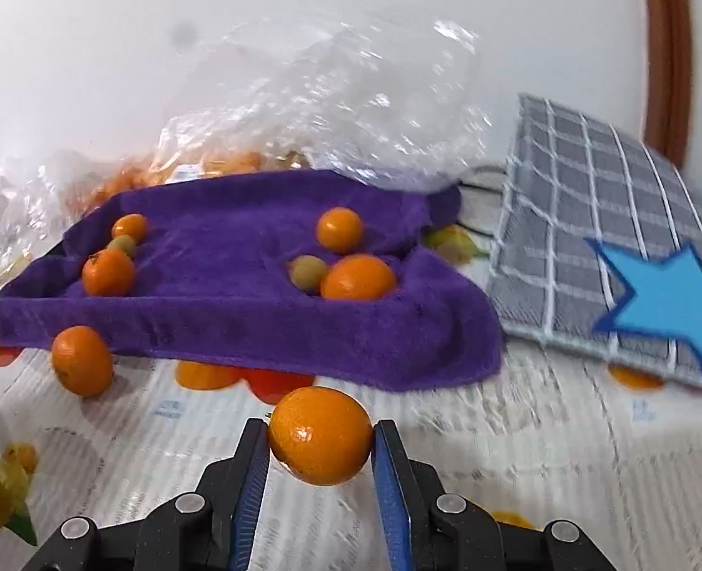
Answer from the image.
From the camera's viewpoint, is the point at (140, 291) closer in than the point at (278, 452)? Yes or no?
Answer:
no
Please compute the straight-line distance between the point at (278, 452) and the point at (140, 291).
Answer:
That's roughly 214 mm.
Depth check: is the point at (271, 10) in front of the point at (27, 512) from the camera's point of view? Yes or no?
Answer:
no
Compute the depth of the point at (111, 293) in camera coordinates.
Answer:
The point at (111, 293) sits about 243 mm away.
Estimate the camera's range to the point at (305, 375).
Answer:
Its depth is about 191 mm.
